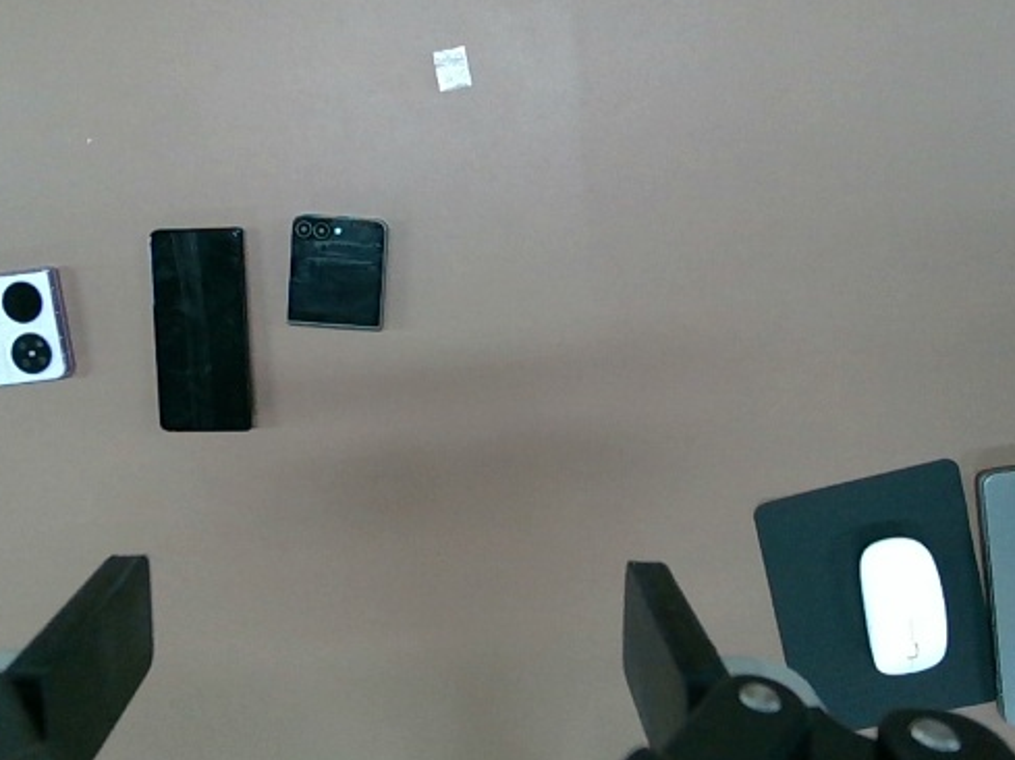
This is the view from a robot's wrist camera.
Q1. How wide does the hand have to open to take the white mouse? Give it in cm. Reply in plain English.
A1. For the white mouse, the width is 6.1 centimeters.

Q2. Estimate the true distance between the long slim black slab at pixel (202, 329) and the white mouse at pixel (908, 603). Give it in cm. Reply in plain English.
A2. Measured in 3D, the distance from the long slim black slab to the white mouse is 58.6 centimeters.

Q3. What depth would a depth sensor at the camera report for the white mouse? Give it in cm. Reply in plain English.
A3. The picture puts the white mouse at a depth of 61.9 centimeters.

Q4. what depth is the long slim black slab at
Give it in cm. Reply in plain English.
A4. Measured from the camera, the long slim black slab is 61.7 centimeters away.

